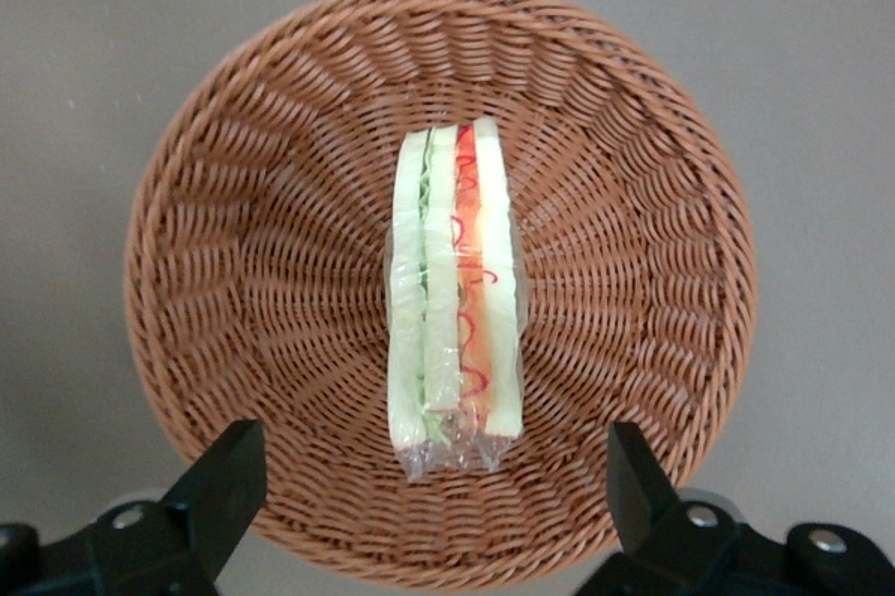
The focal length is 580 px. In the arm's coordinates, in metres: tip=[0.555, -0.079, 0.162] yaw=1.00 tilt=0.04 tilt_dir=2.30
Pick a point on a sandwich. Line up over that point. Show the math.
Sandwich: at (454, 300)
Spot straight below the gripper: (447, 379)
Offset right in the picture: about 0.002 m
Offset up in the picture: about 0.026 m
Picture right, in the arm's axes = (cos(yaw), sin(yaw)) = (cos(1.00), sin(1.00)) = (0.540, 0.841)
Picture up, in the arm's axes = (-sin(yaw), cos(yaw)) = (-0.841, 0.540)
Move = offset right * picture right + offset up * picture up = 0.002 * (0.540, 0.841) + 0.026 * (-0.841, 0.540) = (-0.021, 0.016) m
Target = tip + move = (0.555, -0.079) + (-0.021, 0.016) = (0.534, -0.063) m
Length of the move = sqrt((-0.021)^2 + 0.016^2) = 0.026 m
Lined up before the move (within 0.02 m)? 0.026 >= 0.02, so no
